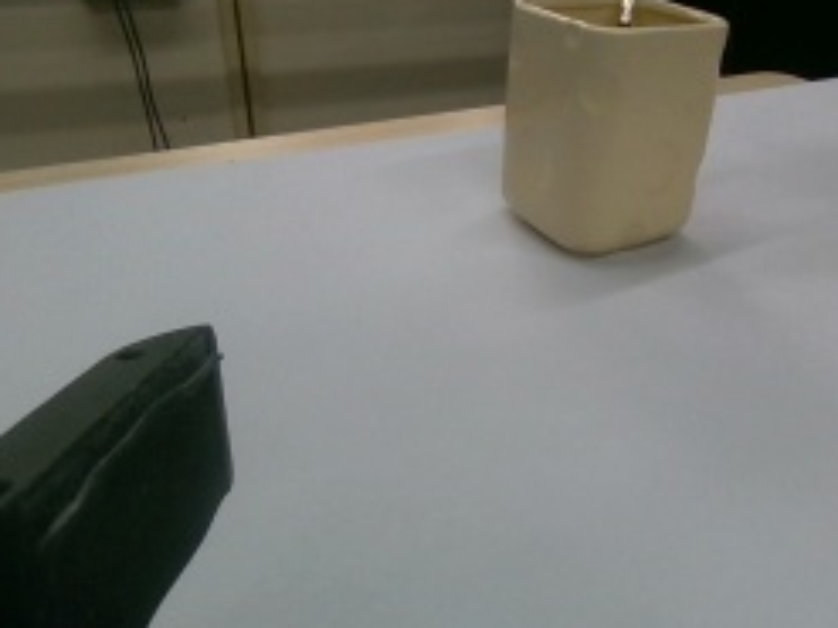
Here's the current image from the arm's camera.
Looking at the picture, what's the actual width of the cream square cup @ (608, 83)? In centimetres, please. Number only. 9.6
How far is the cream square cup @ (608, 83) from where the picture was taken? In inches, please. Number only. 12.2
